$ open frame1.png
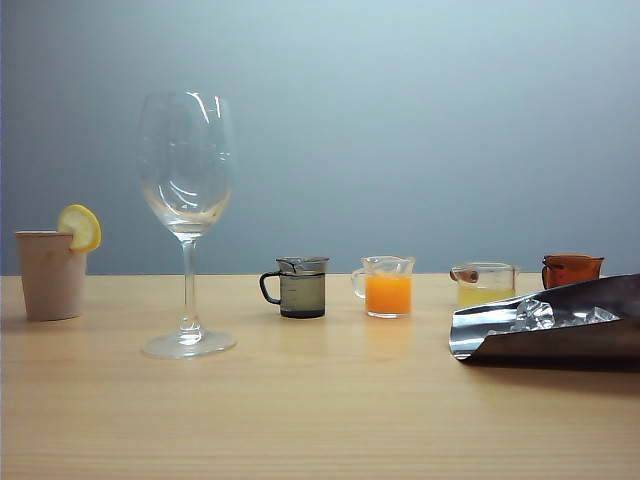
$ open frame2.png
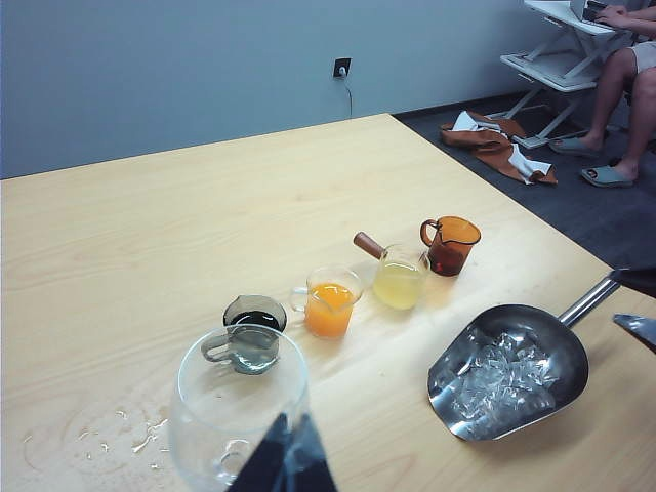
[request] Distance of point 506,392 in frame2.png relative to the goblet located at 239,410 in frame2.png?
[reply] 25.8 cm
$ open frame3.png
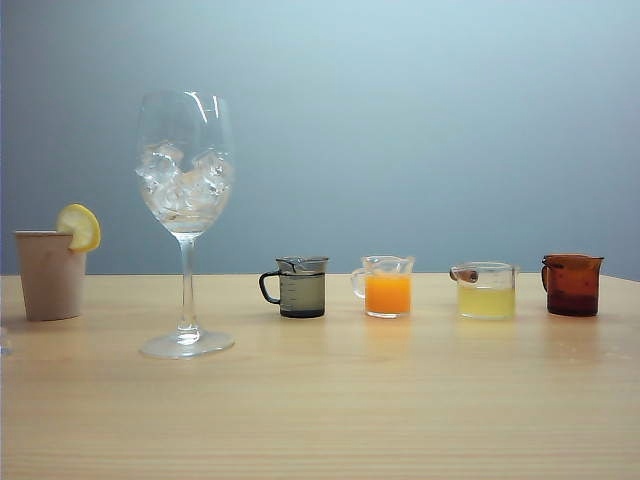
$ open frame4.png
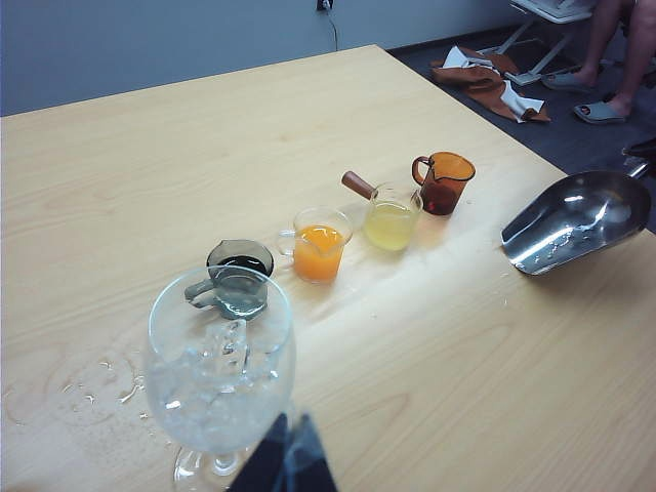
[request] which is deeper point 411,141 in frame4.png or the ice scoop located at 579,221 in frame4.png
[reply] point 411,141 in frame4.png
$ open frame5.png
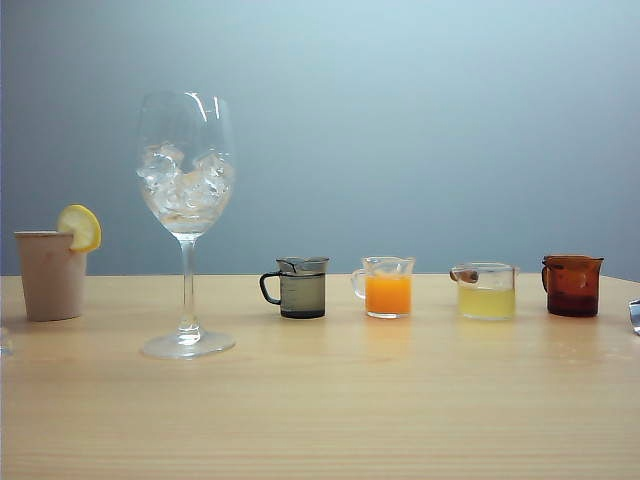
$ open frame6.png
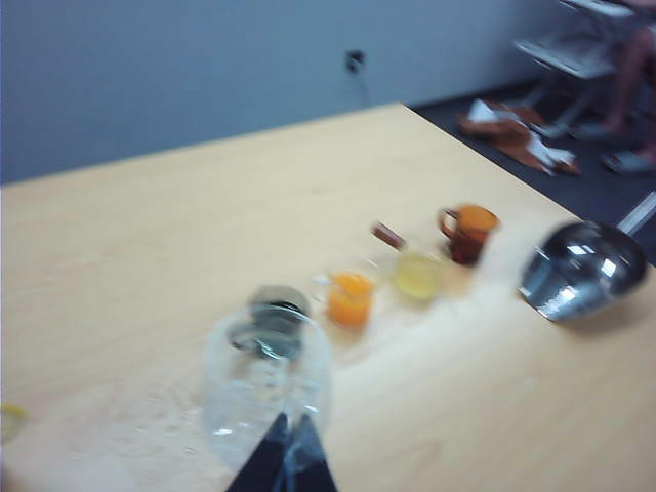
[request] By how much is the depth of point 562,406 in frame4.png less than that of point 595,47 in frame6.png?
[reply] 244.6 cm
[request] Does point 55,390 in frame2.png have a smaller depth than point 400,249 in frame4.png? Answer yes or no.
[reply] yes
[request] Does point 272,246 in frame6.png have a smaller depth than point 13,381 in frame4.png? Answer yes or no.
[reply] no
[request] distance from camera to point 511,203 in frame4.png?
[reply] 64.4 cm
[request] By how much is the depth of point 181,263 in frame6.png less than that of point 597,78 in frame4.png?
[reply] 216.6 cm
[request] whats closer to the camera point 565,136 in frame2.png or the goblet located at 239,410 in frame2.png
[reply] the goblet located at 239,410 in frame2.png
